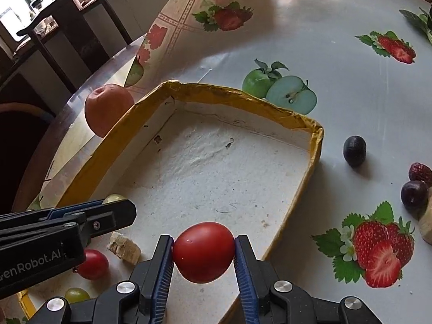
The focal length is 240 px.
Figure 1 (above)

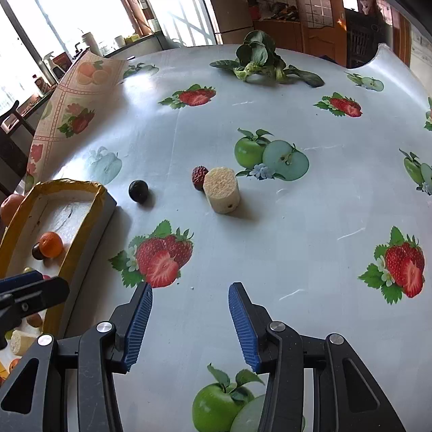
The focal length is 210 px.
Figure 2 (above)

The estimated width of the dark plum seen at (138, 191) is 28 millimetres.
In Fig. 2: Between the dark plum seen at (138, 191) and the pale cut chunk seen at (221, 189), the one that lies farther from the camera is the dark plum.
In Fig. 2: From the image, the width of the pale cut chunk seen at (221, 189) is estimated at 33 millimetres.
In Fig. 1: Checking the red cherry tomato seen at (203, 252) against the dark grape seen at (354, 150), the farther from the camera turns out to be the dark grape.
